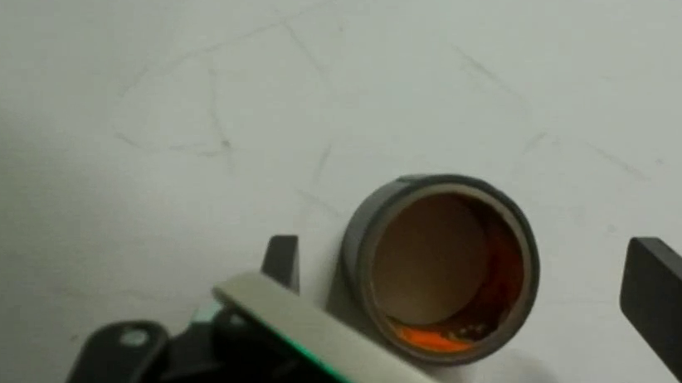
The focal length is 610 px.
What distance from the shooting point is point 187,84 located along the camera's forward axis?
163 mm

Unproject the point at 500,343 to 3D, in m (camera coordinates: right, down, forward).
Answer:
(0.039, 0.037, 0.150)

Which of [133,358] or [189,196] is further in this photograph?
[189,196]

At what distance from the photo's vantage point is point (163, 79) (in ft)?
0.53

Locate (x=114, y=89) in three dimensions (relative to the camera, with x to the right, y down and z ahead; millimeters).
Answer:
(-60, -27, 161)

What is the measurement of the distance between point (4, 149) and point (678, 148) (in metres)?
0.19

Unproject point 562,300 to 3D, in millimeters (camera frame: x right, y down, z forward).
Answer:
(65, 32, 179)

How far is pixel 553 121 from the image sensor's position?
0.580 ft

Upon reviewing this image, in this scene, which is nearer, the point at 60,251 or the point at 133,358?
the point at 133,358

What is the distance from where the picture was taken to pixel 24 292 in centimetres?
16.0

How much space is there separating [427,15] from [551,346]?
0.337 ft

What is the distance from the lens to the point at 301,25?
0.546 feet

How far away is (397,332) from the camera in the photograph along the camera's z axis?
153 millimetres

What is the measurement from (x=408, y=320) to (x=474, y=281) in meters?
0.02

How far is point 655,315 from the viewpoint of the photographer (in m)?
0.14

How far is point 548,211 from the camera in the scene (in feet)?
0.58

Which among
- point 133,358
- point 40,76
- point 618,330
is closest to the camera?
point 133,358

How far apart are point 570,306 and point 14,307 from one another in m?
0.15

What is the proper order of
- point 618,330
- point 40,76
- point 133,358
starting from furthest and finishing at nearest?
point 618,330 > point 40,76 > point 133,358

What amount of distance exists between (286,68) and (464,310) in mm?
84

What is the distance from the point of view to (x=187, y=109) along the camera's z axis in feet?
0.54

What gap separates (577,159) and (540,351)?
0.06m

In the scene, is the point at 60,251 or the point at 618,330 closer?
the point at 60,251
